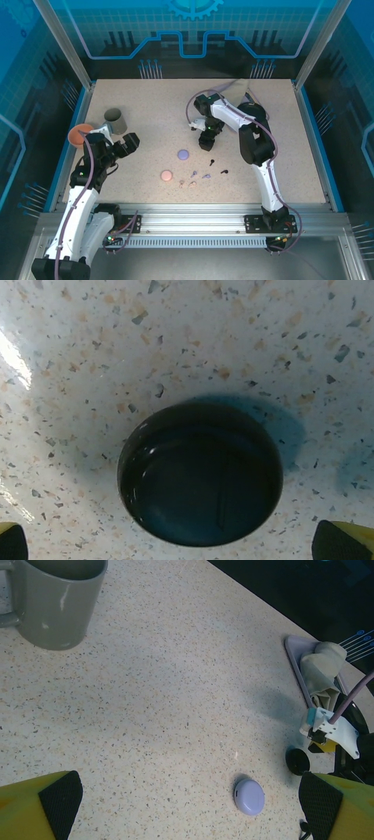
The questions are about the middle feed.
fingertip-to-black case near 199,474 distance:
23 millimeters
